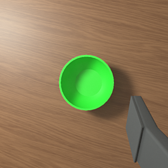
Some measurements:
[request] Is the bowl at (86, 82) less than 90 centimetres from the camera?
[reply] yep
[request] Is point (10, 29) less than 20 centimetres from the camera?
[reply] nope
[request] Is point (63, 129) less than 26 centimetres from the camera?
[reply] nope
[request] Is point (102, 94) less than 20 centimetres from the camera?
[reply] nope
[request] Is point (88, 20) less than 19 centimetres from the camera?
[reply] nope
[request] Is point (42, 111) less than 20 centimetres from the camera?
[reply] nope
